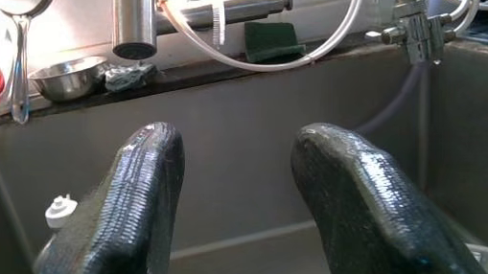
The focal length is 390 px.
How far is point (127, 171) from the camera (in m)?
0.070
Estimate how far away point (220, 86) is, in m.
0.441
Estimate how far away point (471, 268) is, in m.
0.054
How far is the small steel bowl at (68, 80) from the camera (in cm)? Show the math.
Real span: about 7.2 cm
Opposite edges: (37, 88), (103, 73)
Apparent span = sqrt((103 - 37)^2 + (88 - 73)^2) = 68 px
Distance from the camera = focal length * real span / apparent span = 390 * 7.2 / 68 = 41.3 cm
